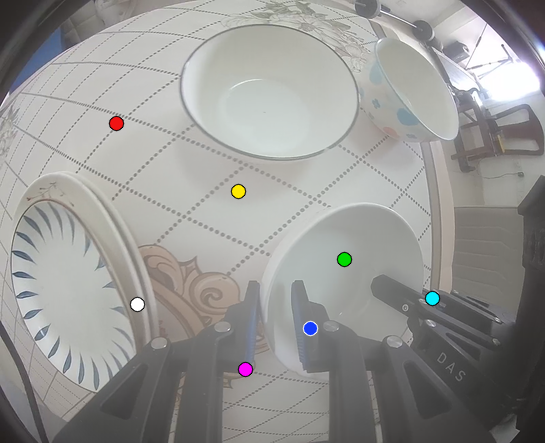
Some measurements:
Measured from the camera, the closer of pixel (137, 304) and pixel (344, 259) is pixel (137, 304).
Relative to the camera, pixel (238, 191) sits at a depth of 0.157 m.
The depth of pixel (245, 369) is 0.065 m.
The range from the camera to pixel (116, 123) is 0.132 m.
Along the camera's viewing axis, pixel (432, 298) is 0.118 m out.
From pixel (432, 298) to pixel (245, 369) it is 0.140 m.
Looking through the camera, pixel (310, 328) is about 0.079 m away.
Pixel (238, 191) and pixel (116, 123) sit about 0.138 m from each other.
